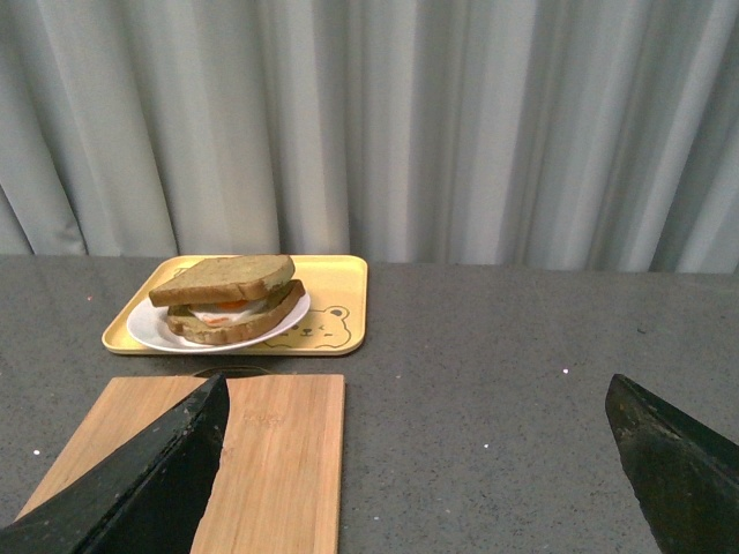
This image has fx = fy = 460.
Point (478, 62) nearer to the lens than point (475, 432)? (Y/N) N
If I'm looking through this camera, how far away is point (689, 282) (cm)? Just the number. 66.8
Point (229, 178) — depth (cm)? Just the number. 65.0
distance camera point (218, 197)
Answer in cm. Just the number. 66.9
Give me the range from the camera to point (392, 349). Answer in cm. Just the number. 53.5
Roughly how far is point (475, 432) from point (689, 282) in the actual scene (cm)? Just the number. 46.4
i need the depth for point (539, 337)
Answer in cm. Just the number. 55.2
